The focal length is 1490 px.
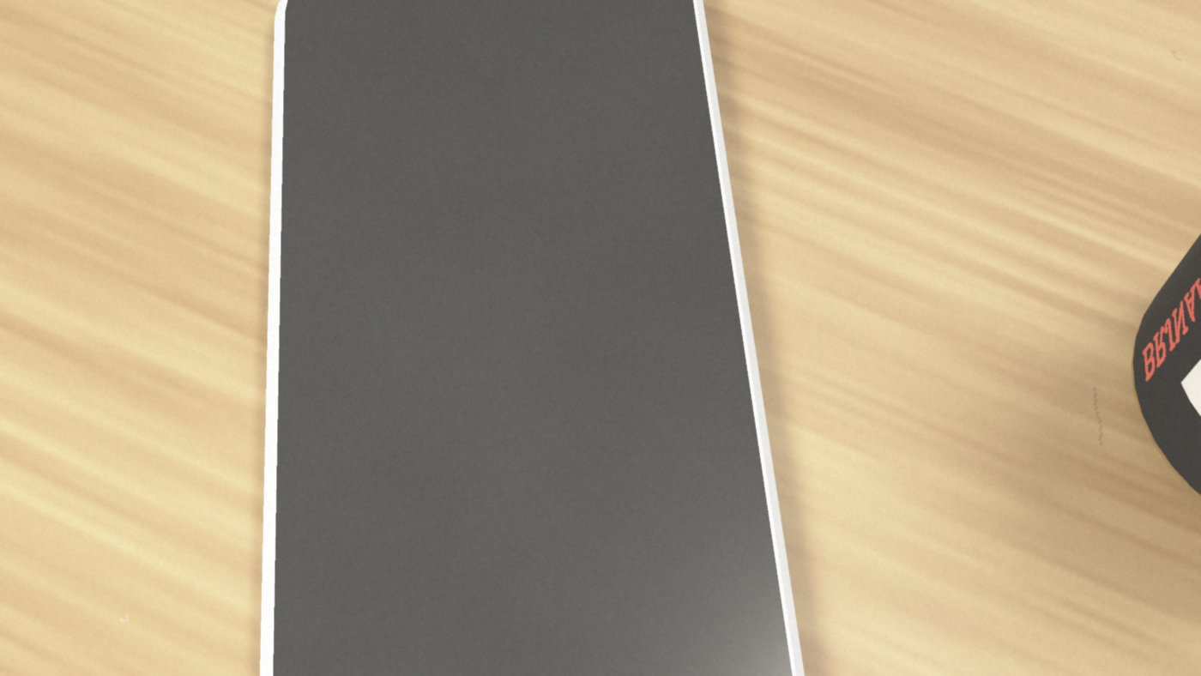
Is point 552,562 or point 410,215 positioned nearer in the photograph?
point 552,562

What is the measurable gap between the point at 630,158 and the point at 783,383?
0.046 meters

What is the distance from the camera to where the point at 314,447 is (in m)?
0.224

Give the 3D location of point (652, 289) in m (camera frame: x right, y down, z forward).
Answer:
(0.008, -0.008, 0.239)

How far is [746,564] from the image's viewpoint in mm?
217

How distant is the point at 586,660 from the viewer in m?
0.210

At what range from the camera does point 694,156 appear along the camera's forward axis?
0.251 metres

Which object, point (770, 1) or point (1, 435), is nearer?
point (1, 435)

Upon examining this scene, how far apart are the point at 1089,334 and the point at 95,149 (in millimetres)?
171

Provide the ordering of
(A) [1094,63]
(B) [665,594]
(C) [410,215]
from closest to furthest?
(B) [665,594], (C) [410,215], (A) [1094,63]

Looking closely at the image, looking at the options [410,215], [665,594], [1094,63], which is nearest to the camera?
[665,594]

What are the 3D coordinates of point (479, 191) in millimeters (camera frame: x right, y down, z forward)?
(-20, -24, 246)

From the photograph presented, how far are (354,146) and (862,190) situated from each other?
87 millimetres

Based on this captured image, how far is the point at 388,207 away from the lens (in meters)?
0.244

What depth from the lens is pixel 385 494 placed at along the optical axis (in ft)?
0.724

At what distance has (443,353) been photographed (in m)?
0.232

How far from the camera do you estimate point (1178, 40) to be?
0.277m

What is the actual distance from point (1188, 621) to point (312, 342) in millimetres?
140

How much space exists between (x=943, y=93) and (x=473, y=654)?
13.3 cm

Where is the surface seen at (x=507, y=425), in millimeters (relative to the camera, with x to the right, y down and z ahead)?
(-14, 13, 227)

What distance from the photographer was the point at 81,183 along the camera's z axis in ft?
0.835

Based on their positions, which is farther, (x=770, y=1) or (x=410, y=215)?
(x=770, y=1)
